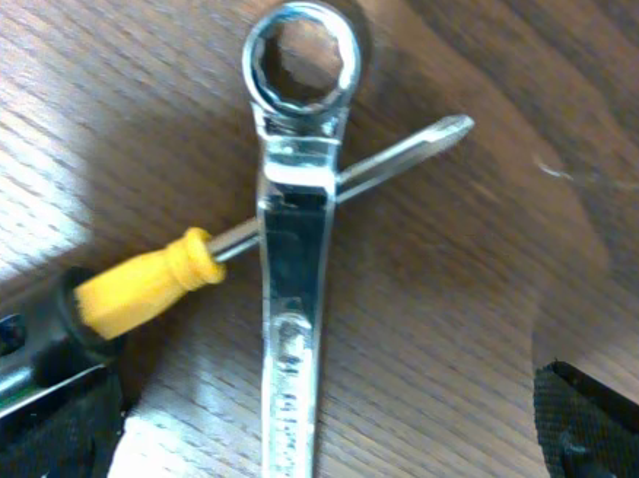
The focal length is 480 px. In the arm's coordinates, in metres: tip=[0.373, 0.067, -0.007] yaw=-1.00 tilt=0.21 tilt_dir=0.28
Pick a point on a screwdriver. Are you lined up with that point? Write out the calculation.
Screwdriver: pixel (126, 296)
Spot straight below the gripper: (325, 362)
Offset right in the picture ≈ -0.038 m
Offset up in the picture ≈ 0.021 m
Picture right, in the arm's axes = (cos(yaw), sin(yaw)) = (cos(-1.00), sin(-1.00)) = (0.540, -0.841)
Picture up, in the arm's axes = (-sin(yaw), cos(yaw)) = (0.841, 0.540)
Move = offset right × picture right + offset up × picture up = -0.038 × (0.540, -0.841) + 0.021 × (0.841, 0.540) = (-0.003, 0.043) m
Goal = tip + move = (0.373, 0.067) + (-0.003, 0.043) = (0.370, 0.110) m
Distance to move = √((-0.003)² + 0.043²) = 0.043 m
Lined up (within 0.02 m)? 0.043 ≥ 0.02, so no
